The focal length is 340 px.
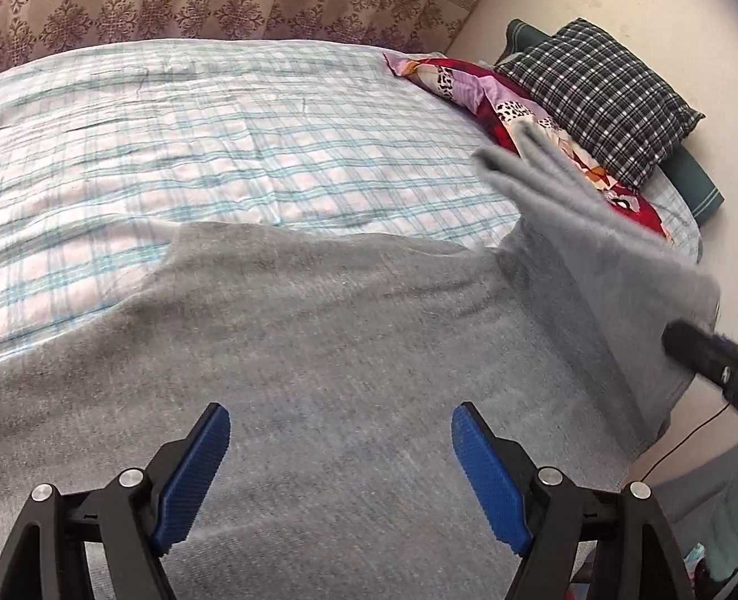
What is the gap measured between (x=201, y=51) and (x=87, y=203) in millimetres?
362

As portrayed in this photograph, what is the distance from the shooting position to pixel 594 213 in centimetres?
18.7

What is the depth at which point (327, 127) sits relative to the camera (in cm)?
35.0

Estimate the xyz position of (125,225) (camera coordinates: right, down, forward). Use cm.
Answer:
(-15.9, -5.2, 18.3)

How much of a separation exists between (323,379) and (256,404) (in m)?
0.037

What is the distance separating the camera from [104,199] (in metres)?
0.186

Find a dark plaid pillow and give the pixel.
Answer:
(604, 92)

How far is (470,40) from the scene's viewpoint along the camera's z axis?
3.033 ft

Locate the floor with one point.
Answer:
(693, 490)

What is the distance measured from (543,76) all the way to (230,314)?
0.847m

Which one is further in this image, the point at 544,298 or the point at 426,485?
the point at 544,298

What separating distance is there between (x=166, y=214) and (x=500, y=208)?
362mm

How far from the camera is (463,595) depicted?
114 millimetres

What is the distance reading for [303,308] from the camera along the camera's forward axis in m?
0.191

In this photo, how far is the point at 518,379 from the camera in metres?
0.215

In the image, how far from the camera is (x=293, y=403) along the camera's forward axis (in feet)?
0.517

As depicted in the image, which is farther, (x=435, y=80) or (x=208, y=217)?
(x=435, y=80)

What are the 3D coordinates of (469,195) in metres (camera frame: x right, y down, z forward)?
(0.120, -0.123, 0.381)

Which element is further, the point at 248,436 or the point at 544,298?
the point at 544,298
